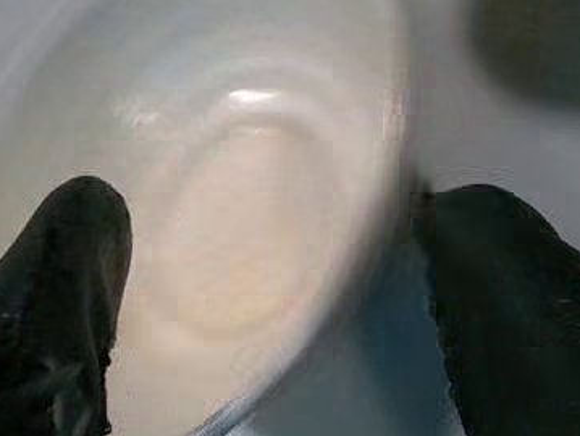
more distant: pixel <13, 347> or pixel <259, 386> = Pixel <259, 386>.
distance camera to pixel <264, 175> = 19.6 cm.
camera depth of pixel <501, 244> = 8.0 cm.
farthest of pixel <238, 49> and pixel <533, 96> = Pixel <238, 49>.
